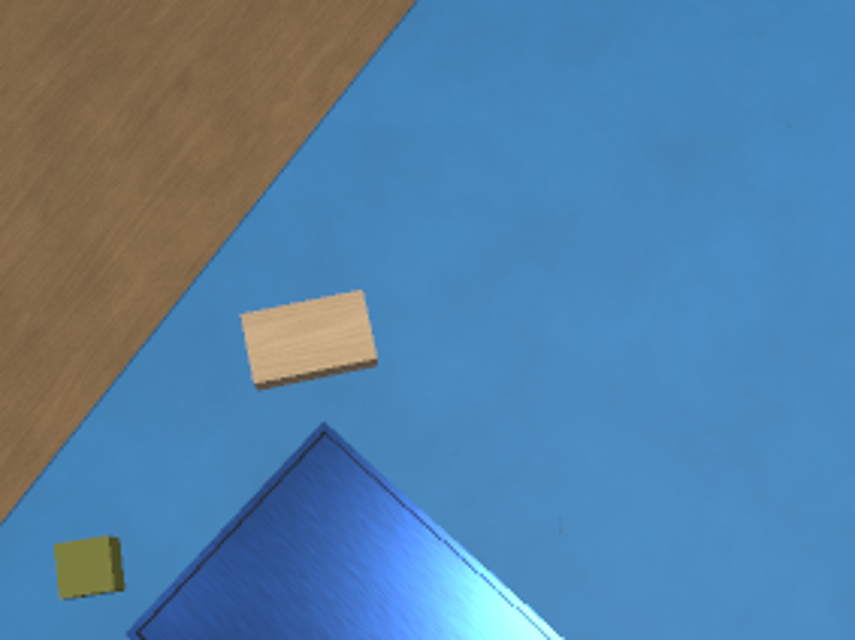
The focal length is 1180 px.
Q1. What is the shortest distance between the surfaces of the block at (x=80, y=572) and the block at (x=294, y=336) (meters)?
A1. 0.105 meters

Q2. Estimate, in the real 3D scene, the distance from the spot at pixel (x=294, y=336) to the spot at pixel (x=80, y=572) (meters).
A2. 0.159 meters

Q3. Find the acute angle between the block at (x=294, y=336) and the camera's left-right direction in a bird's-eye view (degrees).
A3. 12 degrees

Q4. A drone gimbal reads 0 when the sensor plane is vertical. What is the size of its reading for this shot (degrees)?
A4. 76 degrees

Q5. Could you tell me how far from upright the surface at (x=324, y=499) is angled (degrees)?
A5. 90 degrees

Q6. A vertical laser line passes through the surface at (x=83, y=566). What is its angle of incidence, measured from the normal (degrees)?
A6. 0 degrees

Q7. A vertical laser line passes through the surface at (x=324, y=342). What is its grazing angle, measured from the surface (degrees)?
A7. 90 degrees

